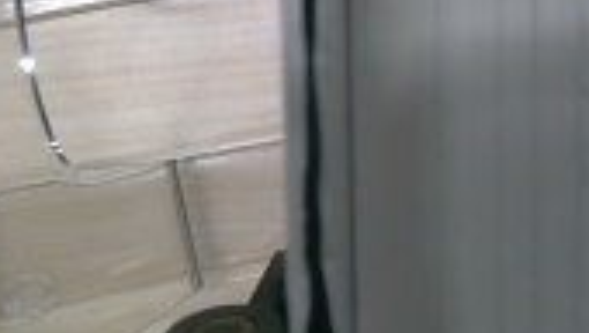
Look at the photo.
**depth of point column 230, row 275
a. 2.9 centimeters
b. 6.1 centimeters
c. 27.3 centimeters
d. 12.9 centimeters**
c. 27.3 centimeters

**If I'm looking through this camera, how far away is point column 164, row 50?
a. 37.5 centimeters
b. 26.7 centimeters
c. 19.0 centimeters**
b. 26.7 centimeters

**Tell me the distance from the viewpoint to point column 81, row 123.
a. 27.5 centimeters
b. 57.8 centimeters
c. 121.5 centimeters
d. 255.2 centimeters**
a. 27.5 centimeters

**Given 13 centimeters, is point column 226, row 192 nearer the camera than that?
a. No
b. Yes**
a. No

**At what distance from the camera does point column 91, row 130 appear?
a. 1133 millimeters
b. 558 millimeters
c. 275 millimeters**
c. 275 millimeters

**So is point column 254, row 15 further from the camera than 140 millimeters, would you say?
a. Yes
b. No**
a. Yes

